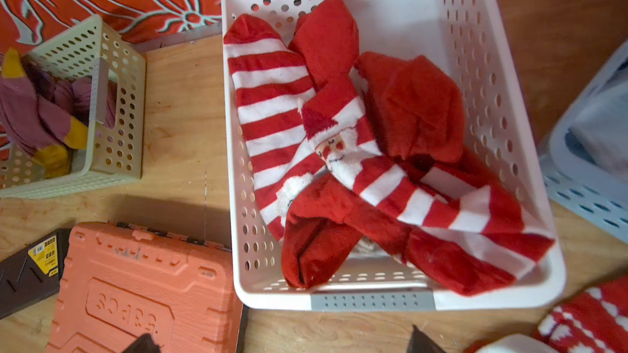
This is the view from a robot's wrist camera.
Teleop here, how wide is the red socks so I can set the jaws (millimetres)? Format: JSON
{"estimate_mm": 64}

